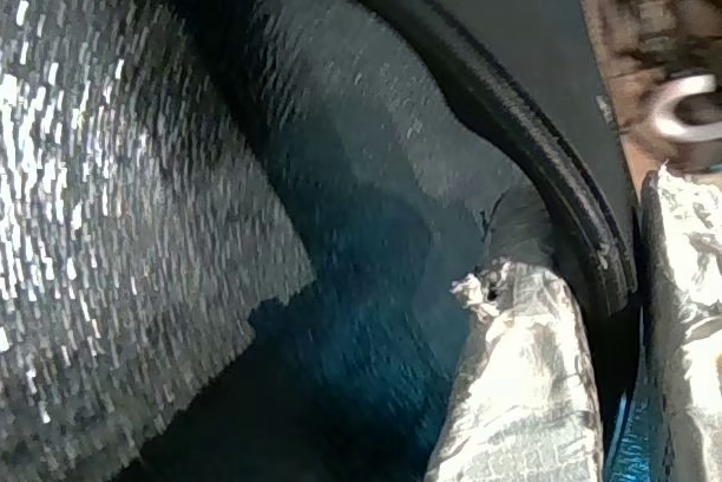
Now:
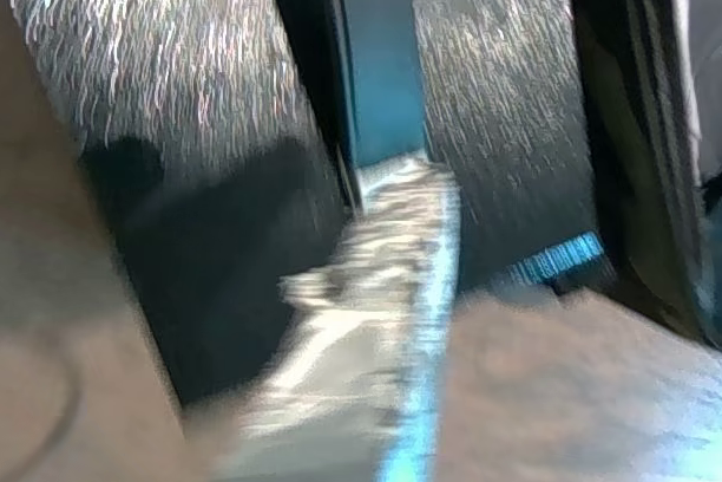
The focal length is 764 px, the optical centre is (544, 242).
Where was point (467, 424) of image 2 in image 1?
out of view
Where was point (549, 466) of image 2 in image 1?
out of view
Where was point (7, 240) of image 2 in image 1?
out of view
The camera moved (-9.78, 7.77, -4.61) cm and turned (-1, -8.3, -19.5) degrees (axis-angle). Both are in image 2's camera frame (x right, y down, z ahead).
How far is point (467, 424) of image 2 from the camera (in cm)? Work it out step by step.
Match in image 1: out of view, so can't triangulate
Depth: about 47.4 cm
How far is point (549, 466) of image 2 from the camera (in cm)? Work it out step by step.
Match in image 1: out of view, so can't triangulate
Depth: about 52.5 cm
